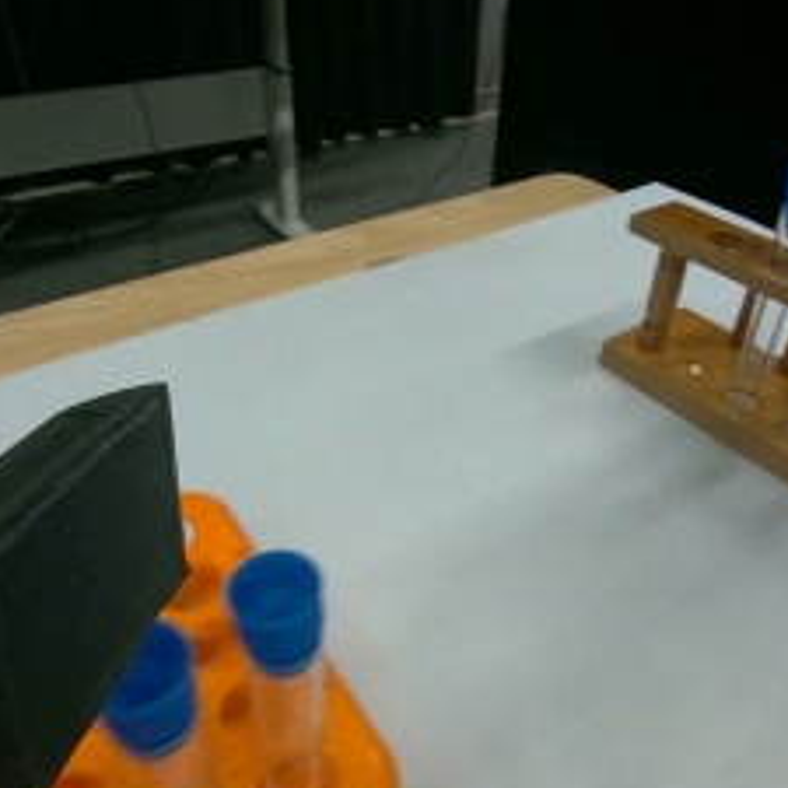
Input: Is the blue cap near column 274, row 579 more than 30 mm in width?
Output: no
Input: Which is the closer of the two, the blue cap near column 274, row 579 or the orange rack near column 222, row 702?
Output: The nearer one is the blue cap.
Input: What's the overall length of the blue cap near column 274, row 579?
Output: Somewhere around 21 mm.
